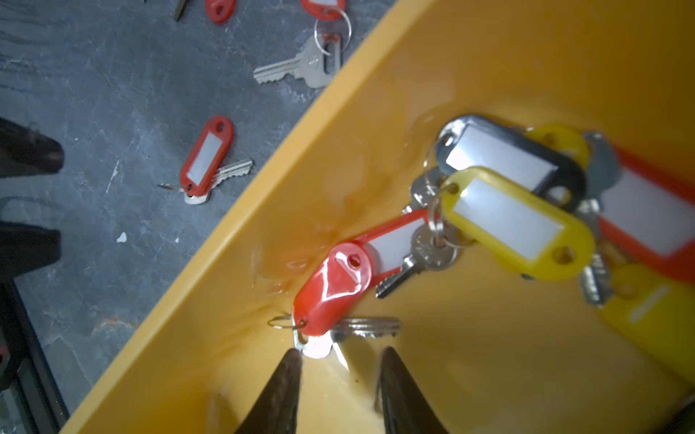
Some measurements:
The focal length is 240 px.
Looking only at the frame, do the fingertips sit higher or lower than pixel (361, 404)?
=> higher
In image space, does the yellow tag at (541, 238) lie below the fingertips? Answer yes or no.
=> no
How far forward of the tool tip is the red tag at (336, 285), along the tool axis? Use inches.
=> 0.7
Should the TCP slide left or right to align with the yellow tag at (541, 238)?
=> right
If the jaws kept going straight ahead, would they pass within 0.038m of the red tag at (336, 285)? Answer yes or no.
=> yes
